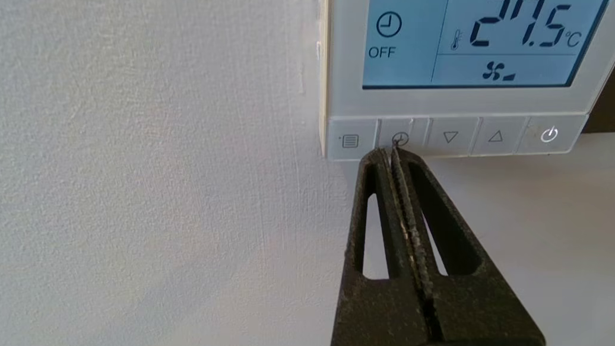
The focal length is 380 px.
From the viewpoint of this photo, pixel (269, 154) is 14.3 centimetres away.
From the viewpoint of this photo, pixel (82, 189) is 14.7 centimetres away.
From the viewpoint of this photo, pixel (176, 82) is 12.5 centimetres away.
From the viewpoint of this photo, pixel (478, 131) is 12.2 centimetres away.
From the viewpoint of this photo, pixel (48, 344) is 20.0 centimetres away.
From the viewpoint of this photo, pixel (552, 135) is 12.4 centimetres away.
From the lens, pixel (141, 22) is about 11.4 centimetres away.
